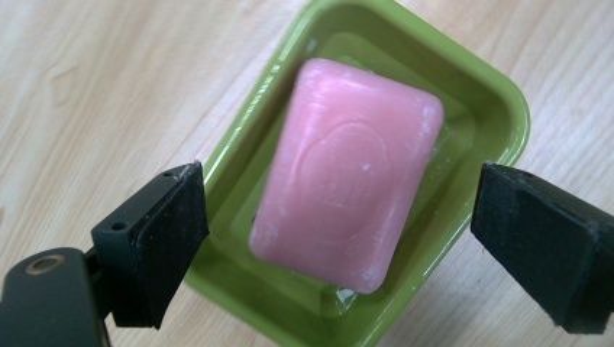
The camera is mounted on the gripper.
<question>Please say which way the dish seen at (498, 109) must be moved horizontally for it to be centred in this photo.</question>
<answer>left</answer>
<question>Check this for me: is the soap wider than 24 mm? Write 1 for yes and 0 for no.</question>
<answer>1</answer>
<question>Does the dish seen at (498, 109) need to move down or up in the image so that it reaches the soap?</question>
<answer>down</answer>
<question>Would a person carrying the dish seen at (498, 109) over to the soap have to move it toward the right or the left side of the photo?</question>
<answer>left</answer>
